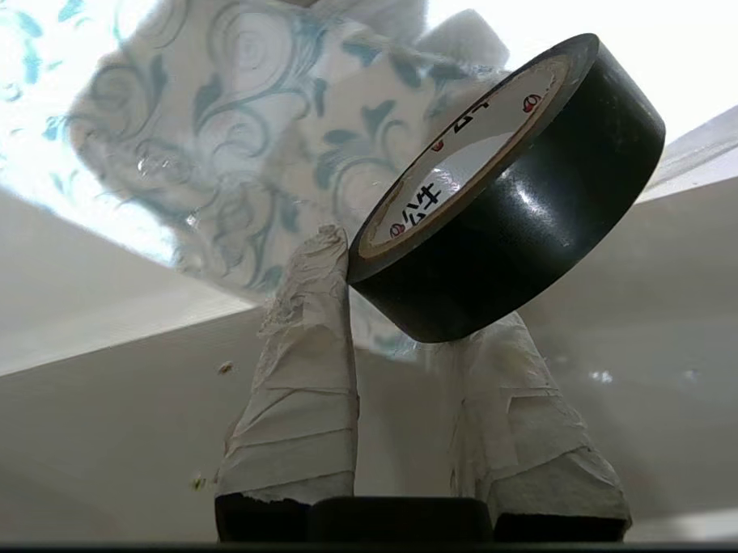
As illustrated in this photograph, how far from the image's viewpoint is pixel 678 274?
0.714 feet

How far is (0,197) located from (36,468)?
14.4 centimetres

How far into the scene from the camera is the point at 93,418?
0.921 ft

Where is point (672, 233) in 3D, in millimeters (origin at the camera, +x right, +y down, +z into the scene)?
(132, -19, 230)

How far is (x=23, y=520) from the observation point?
0.25 meters

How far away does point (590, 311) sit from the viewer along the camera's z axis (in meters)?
0.22

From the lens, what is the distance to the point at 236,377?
266mm

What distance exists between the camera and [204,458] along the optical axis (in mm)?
241

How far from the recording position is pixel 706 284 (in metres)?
0.21

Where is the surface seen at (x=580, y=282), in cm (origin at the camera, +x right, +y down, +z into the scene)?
(9.2, 0.3, 23.0)

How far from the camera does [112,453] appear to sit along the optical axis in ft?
0.86
